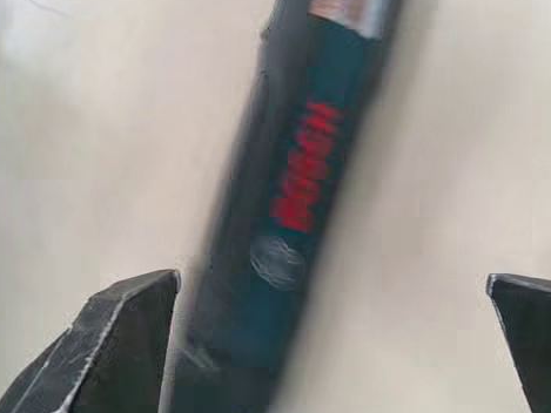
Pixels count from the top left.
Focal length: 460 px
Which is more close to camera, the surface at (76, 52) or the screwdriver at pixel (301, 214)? the screwdriver at pixel (301, 214)
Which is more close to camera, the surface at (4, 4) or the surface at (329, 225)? the surface at (329, 225)
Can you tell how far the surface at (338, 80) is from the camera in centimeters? 13.6 centimetres
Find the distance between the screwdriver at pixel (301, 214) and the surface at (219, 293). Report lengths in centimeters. 3.4 centimetres
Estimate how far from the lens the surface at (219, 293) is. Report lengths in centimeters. 13.8 centimetres
